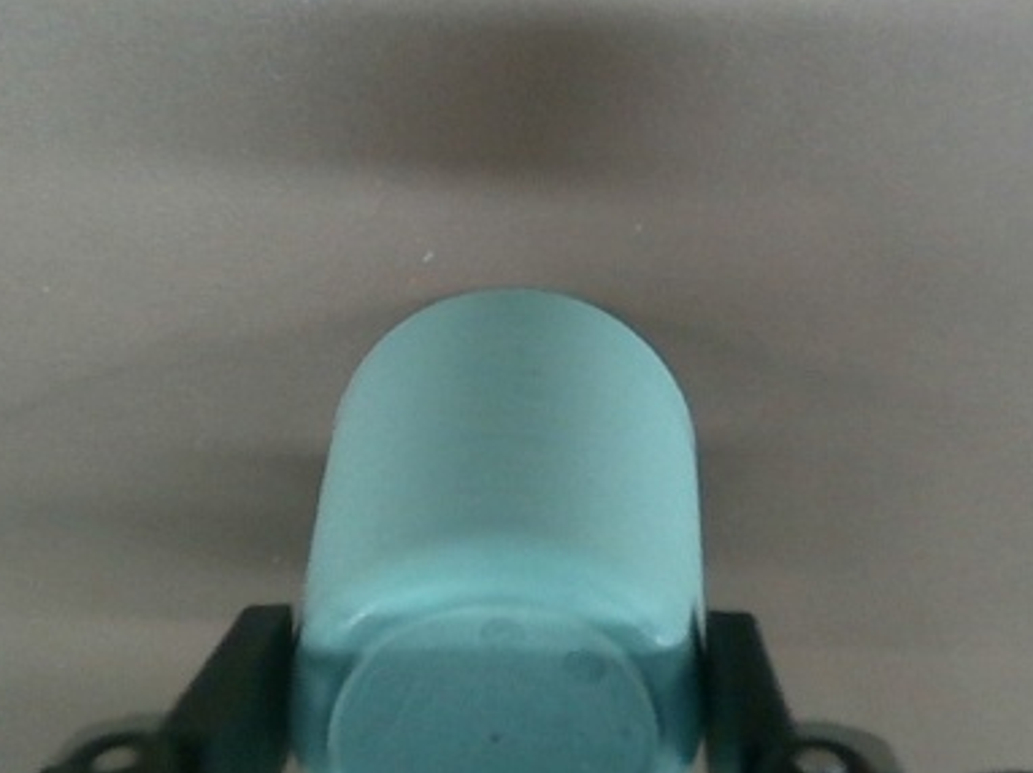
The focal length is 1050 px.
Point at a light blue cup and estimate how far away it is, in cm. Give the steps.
Position in the image: (498, 690)
Edges: (306, 586), (701, 595)
Size in pixels = sqrt((701 - 306)**2 + (595 - 586)**2) = 395 px
True size ~ 5.5 cm
Distance = focal length * true size / size in pixels = 1050 * 5.5 / 395 = 14.6 cm
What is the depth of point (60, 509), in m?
0.21
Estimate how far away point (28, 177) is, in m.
0.19
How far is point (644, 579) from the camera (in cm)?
14.1
